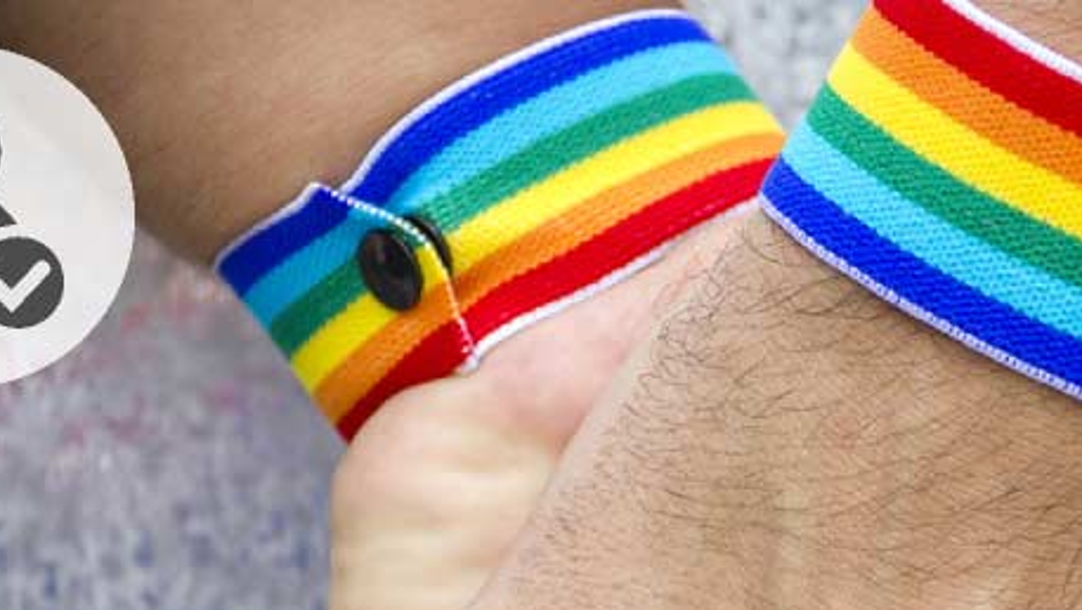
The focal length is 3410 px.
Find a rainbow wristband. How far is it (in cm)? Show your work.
Location: (504, 206)
Edge pixels: (272, 334), (735, 74)
Size in pixels = sqrt((735 - 272)^2 + (334 - 74)^2) = 531 px
Actual size ≈ 6.0 cm
Depth = focal length * actual size / size in pixels = 3410 * 6.0 / 531 = 38.5 cm
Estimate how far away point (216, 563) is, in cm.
41.0
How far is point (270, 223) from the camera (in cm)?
38.9
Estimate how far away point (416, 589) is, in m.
0.39
